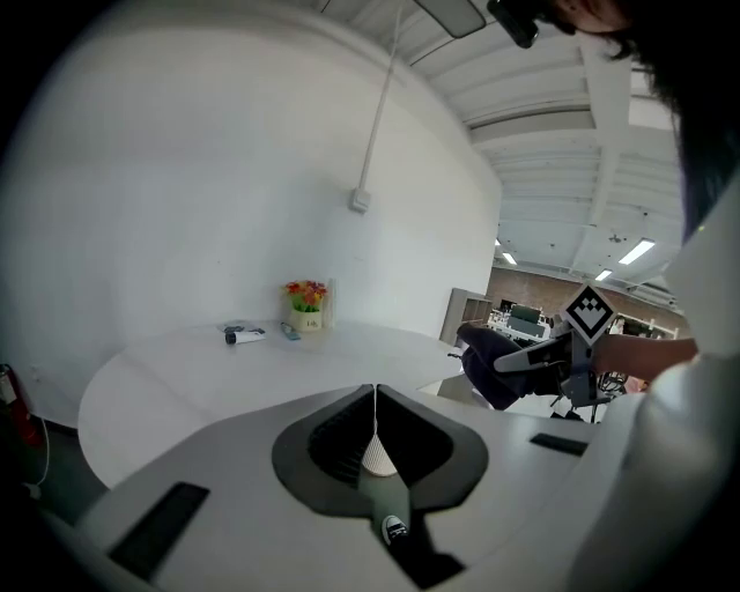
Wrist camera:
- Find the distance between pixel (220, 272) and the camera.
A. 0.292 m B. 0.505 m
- B. 0.505 m
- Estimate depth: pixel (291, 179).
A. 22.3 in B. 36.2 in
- A. 22.3 in
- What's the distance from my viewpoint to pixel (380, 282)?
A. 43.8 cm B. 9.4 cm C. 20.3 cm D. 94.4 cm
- D. 94.4 cm
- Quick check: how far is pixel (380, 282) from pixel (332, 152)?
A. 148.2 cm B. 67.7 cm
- B. 67.7 cm
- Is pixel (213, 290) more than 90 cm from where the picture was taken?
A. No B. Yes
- A. No
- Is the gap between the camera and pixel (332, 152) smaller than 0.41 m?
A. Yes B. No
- B. No
